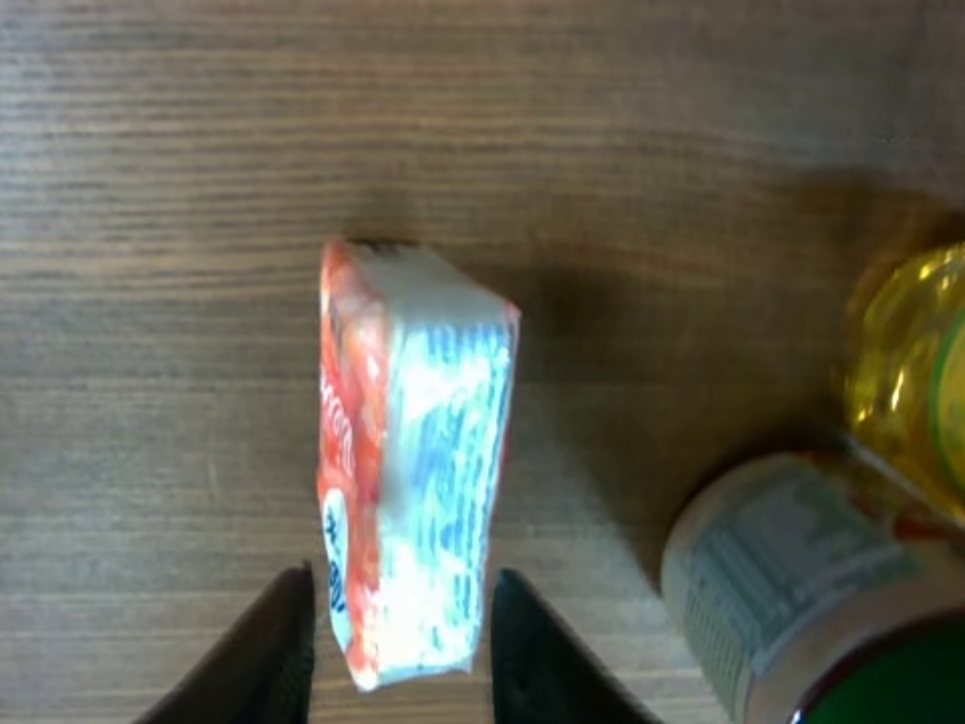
> Distance the end effector must still advance to draw level with the yellow bottle @ (951, 324)? Tell me briefly.
Roughly 5.1 centimeters ahead of the tips.
> What's the hand-relative offset to the green-lidded jar @ (853, 614)? Answer in a sentence.
8.5 centimeters to the right, 2.2 centimeters down and 1.9 centimeters forward to get there.
> Would you need to slide right to line up with the yellow bottle @ (951, 324)? True or false?
true
